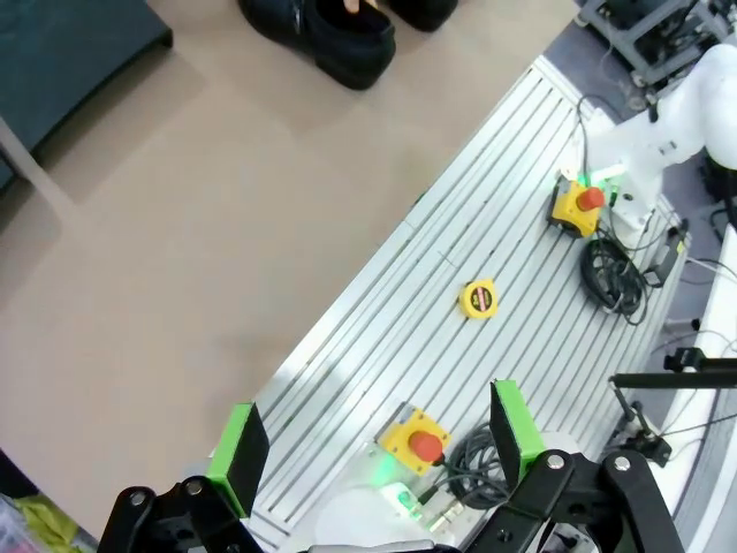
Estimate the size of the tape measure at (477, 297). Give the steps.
True size ≈ 5.7 cm
Opposite edges: (477, 281), (477, 318)
Size in the image = 318 − 281 = 37 px
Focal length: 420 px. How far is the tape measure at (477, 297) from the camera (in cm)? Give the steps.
Depth = focal length × true size ÷ size in the image = 420 × 5.7 ÷ 37 = 64.7 cm
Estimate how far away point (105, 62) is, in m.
0.350
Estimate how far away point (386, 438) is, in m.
0.555
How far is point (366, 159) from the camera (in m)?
0.488
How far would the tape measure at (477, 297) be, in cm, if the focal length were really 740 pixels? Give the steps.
Depth = focal length × true size ÷ size in the image = 740 × 5.7 ÷ 37 = 114.0 cm
